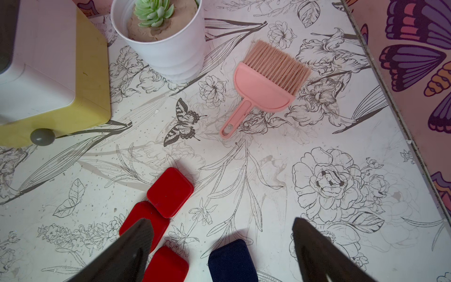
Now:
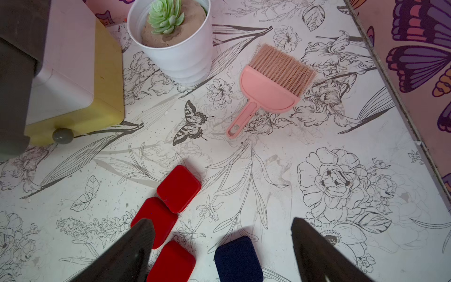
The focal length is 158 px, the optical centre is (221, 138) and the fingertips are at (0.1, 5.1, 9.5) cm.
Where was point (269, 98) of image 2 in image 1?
[263, 96]
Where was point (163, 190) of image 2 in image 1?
[154, 193]
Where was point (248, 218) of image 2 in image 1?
[243, 221]
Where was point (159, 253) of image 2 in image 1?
[150, 260]
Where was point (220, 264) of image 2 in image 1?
[214, 268]
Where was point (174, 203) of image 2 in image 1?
[166, 207]
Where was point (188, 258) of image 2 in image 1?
[180, 263]
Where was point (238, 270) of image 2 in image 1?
[232, 275]
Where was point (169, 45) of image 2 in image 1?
[157, 39]
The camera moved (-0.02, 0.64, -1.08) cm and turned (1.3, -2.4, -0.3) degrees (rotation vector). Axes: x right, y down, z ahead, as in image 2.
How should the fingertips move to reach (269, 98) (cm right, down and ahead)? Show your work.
Match in image 1: (263, 96)
Lens distortion: small
With the camera's turn undone = (263, 96) rotated by (-1.3, 2.4, 0.3) degrees = (270, 100)
Shift in y = 100 - 98 = 2 px, too small to triangulate
Depth ≈ 29.7 cm
Right of the camera ≈ 8.9 cm
Down from the camera ≈ -7.1 cm
From the fingertips = (right, down, depth) - fingertips = (8.9, -7.1, 29.7) - (0.1, 5.1, 9.5) = (8.8, -12.2, 20.2) cm
If I closed now, would that point be between the fingertips? no
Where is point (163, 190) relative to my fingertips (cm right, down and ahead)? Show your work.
Match in image 1: (154, 193)
Lens distortion: small
With the camera's turn undone = (154, 193) rotated by (-1.3, 2.4, 0.3) degrees = (161, 196)
Shift in y = 196 - 190 = 6 px, too small to triangulate
Depth ≈ 26.0 cm
Right of the camera ≈ -9.5 cm
Down from the camera ≈ 7.9 cm
From the fingertips = (right, down, depth) - fingertips = (-9.5, 7.9, 26.0) - (0.1, 5.1, 9.5) = (-9.6, 2.8, 16.5) cm
If I closed now, would that point be between the fingertips? no
